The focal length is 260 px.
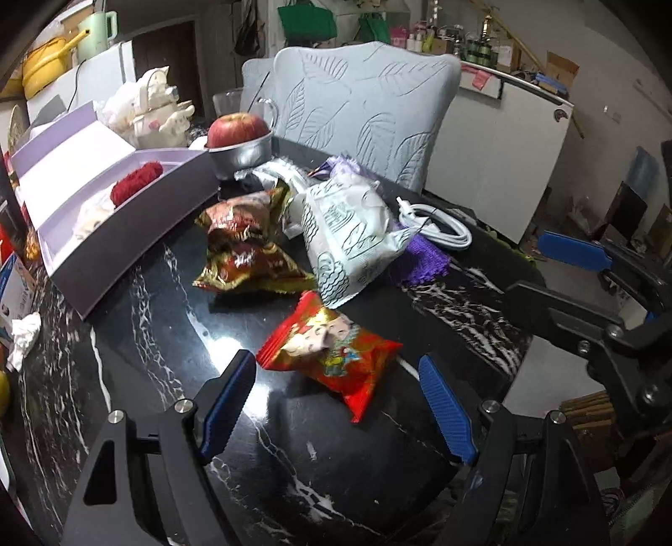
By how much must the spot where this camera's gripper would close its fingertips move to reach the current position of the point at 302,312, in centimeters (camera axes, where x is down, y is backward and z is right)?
(-2.0, -0.4, -1.6)

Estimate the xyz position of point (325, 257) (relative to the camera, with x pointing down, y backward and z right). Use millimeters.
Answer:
(-18, -173, -6)

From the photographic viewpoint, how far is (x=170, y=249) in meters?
0.214

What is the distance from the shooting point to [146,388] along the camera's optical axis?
12.7cm

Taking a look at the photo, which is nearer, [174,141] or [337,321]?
[337,321]

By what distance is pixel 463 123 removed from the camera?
1117 millimetres

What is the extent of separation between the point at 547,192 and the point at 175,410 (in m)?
1.859

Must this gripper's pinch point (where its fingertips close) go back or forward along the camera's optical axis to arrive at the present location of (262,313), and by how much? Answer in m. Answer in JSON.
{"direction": "forward", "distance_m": 0.039}

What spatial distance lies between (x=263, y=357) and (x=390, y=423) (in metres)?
0.077

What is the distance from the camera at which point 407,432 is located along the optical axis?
120 millimetres

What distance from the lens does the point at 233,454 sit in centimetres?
10.9

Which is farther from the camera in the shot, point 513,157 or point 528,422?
point 513,157

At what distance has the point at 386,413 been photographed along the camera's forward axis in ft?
0.419

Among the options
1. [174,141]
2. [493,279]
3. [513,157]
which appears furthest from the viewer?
[513,157]

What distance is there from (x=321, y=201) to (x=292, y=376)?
11.9cm

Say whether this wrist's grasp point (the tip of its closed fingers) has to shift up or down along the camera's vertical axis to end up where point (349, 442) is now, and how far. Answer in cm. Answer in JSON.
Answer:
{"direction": "down", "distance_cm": 4.8}

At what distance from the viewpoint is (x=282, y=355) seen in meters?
0.115

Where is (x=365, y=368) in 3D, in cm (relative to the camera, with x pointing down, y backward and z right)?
(4.0, -11.6, 1.5)

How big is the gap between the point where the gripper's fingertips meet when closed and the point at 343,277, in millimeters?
56

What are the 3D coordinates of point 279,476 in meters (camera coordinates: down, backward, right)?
(0.099, -0.103, -0.028)

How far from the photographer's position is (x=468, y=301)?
0.179 metres

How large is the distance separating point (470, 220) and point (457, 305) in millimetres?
1376

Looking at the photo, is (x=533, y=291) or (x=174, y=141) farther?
(x=174, y=141)

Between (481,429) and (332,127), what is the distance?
0.537m

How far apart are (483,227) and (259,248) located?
5.420 ft

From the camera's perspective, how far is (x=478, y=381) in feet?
0.449

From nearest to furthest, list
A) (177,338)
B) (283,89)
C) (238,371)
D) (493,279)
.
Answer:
(238,371) → (177,338) → (493,279) → (283,89)
